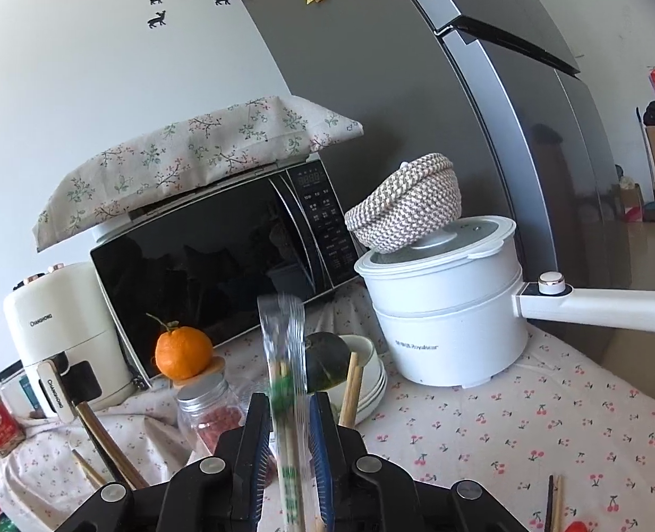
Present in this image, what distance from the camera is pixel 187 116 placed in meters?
0.80

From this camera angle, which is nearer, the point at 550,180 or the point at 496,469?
the point at 496,469

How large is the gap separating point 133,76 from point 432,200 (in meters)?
0.91

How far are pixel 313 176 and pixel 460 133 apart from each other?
283mm

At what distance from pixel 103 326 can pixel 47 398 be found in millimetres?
194

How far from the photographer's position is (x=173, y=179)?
0.47 meters

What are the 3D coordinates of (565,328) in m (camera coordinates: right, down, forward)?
(0.437, 0.090, 0.473)

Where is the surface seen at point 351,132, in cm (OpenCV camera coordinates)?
(4.9, -24.5, 56.3)

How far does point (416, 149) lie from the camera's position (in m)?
0.62

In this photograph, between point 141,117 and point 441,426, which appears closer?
point 441,426

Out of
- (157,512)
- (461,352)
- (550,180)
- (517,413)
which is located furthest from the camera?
(550,180)

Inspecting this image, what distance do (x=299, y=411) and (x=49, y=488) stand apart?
2.120 feet

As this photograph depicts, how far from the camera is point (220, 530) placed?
55mm

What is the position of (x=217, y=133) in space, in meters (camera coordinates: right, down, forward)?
(-0.178, -0.231, 0.502)

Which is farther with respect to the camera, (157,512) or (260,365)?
(260,365)

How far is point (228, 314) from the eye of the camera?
528mm

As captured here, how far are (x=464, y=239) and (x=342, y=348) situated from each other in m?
0.21

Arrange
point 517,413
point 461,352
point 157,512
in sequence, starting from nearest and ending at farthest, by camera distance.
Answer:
point 157,512 → point 517,413 → point 461,352

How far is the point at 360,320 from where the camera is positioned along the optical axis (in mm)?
675

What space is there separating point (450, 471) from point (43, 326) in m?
0.66

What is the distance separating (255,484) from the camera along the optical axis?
0.221 ft

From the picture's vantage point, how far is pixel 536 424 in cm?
26.8

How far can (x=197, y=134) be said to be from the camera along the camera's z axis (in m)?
0.48
